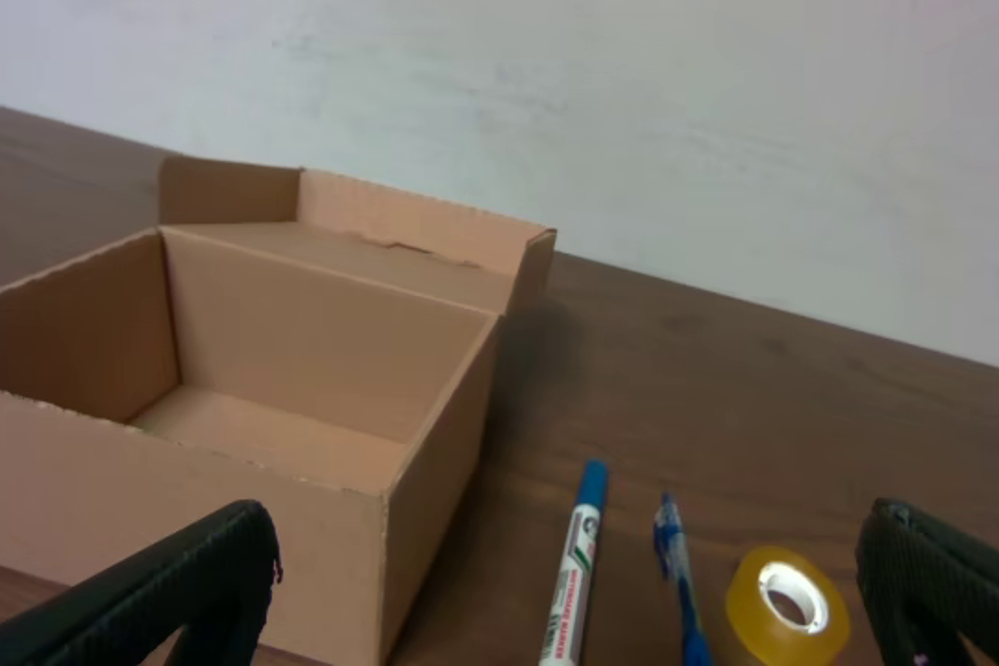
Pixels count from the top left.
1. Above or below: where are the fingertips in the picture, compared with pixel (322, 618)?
above
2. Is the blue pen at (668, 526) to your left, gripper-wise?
no
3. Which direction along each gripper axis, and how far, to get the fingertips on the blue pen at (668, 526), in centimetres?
right 5.6, down 15.9 and forward 17.9
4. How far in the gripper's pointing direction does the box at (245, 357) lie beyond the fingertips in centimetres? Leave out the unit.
22.8
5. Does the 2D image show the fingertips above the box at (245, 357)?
no
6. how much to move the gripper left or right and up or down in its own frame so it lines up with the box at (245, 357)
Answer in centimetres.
left 18.1 and down 8.3
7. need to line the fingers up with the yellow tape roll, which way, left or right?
right
